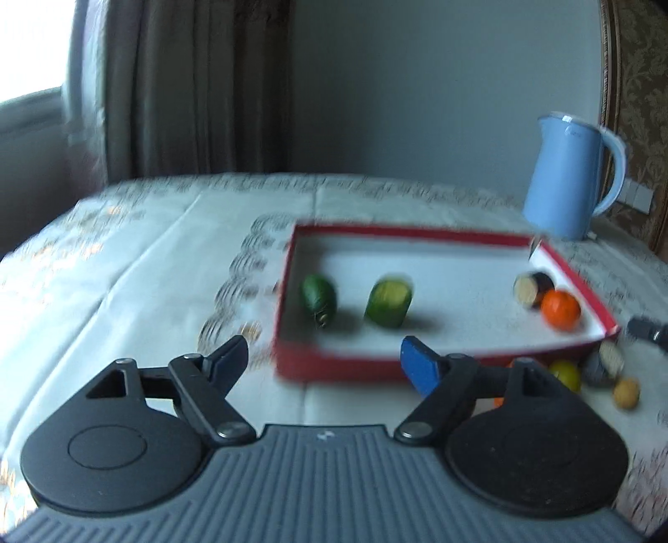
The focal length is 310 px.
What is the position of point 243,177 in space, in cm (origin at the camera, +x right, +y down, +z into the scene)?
(-16.9, -18.1, 61.0)

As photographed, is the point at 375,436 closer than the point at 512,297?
Yes

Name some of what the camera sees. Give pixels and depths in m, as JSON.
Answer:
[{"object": "cucumber chunk", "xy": [388, 303], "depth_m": 0.228}, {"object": "yellow-green fruit", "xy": [566, 374], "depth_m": 0.162}, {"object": "desk", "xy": [145, 272], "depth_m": 0.298}, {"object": "tangerine", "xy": [560, 309], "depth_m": 0.229}, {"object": "blue kettle", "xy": [568, 176], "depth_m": 0.423}, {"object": "red-rimmed tray", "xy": [417, 232], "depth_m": 0.343}]

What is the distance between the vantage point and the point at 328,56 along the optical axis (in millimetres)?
1063

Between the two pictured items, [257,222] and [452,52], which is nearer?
[257,222]

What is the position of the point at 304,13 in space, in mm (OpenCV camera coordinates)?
(-90, -1064, 997)

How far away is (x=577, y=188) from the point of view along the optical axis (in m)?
0.419

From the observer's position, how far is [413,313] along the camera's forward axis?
0.864 feet

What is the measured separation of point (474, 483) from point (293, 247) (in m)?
0.279

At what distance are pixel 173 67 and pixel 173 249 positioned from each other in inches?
25.14

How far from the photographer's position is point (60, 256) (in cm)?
31.4

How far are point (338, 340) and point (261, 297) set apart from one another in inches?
3.44

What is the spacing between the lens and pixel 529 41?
0.730 m

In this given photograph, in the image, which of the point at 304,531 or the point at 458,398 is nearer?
the point at 304,531

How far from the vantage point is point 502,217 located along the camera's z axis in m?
0.515

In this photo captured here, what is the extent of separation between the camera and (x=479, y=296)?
0.289 metres

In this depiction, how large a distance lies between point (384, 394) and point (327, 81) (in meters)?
1.247

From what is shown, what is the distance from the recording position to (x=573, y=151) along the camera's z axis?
0.401 meters
